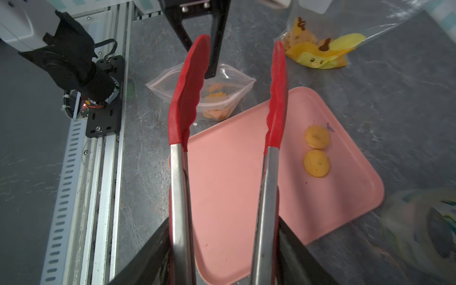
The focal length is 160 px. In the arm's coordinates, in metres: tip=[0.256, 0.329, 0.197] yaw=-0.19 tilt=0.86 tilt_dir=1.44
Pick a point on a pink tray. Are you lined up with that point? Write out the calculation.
Pink tray: at (320, 203)
Spot straight below the gripper: (232, 217)
Offset right in the image ≈ 0.140 m
Offset up in the image ≈ 0.021 m
Image right, in the arm's axes = (cos(yaw), sin(yaw)) = (cos(-0.19), sin(-0.19)) = (0.982, -0.189)
Image up, in the arm's axes = (-sin(yaw), cos(yaw)) = (0.189, 0.982)
Move = offset right × image right + offset up × image up = 0.140 × (0.982, -0.189) + 0.021 × (0.189, 0.982) = (0.141, -0.006) m
Target = tip + move = (0.256, 0.329) + (0.141, -0.006) = (0.397, 0.323) m
Length of the move = √(0.141² + (-0.006)²) = 0.141 m
Lined up (within 0.02 m)? 0.141 ≥ 0.02, so no
